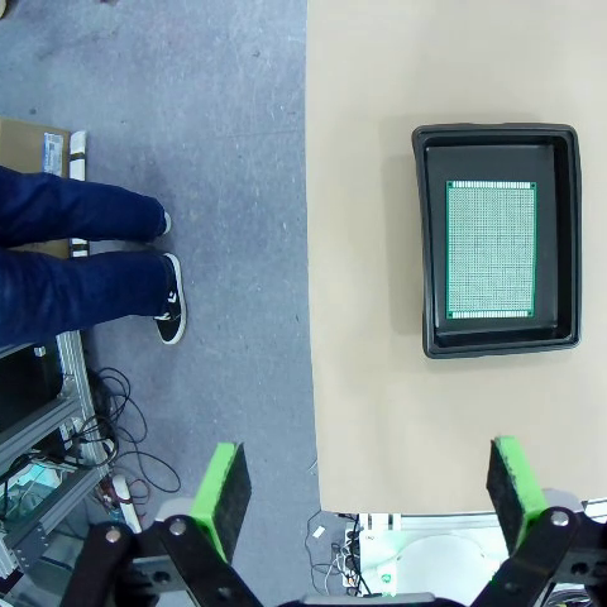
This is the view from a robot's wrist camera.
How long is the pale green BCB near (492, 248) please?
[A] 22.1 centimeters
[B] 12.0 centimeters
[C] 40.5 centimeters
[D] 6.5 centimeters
B
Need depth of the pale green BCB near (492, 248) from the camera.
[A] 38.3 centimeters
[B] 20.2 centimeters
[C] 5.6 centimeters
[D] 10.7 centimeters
A
